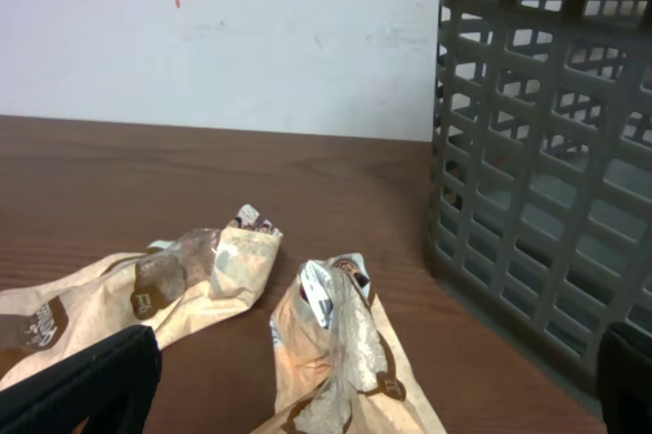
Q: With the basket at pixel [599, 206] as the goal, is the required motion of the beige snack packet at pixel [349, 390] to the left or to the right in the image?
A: right
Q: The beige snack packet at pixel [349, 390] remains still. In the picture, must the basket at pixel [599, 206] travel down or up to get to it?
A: down
